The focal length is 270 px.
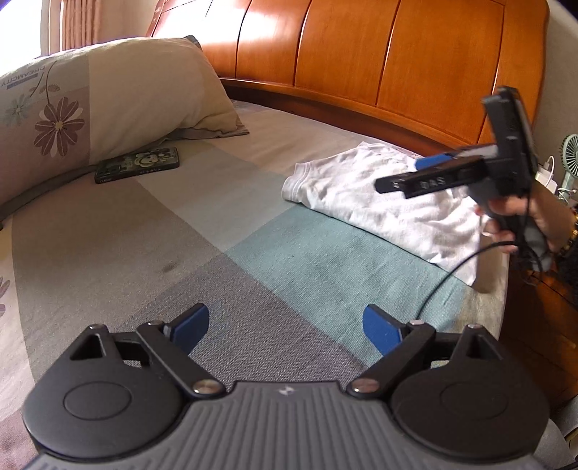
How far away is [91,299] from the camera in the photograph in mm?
214

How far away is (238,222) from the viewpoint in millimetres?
318

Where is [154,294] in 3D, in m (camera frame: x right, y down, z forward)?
(-0.123, 0.046, 0.229)

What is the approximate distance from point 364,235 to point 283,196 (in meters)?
0.12

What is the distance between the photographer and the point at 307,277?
261 mm

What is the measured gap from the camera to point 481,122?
16.67 inches

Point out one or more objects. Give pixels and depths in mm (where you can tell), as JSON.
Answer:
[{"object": "floral pillow", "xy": [90, 105], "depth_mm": 339}, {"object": "dark phone case", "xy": [138, 164], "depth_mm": 410}, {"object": "striped bedsheet", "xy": [145, 235], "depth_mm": 290}, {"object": "black cable", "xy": [437, 288]}, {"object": "wooden headboard", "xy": [361, 54], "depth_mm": 525}, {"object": "small fan", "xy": [571, 152]}]

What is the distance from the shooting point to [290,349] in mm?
204

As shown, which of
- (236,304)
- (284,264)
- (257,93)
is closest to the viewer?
(236,304)

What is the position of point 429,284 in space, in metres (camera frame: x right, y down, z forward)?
(0.155, 0.043, 0.262)

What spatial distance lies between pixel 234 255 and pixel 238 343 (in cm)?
10.1

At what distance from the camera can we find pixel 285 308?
0.766 ft

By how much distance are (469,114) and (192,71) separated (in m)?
0.60

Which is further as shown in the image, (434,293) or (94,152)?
(94,152)

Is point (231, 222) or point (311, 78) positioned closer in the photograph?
point (231, 222)

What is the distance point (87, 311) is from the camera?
0.20 m

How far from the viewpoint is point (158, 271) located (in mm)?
251

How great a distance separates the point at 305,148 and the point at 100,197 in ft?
1.25
